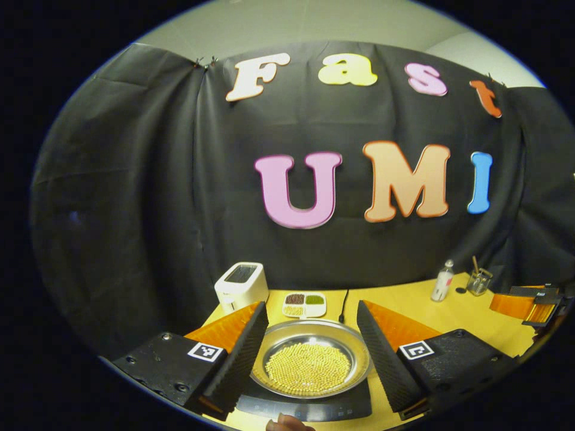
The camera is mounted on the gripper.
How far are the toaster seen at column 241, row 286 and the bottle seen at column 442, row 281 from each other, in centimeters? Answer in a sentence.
My estimate is 65.7 cm.
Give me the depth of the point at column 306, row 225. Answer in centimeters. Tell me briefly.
Depth: 67.4 cm.
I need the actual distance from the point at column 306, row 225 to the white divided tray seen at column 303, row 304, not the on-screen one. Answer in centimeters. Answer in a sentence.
I get 32.0 cm.
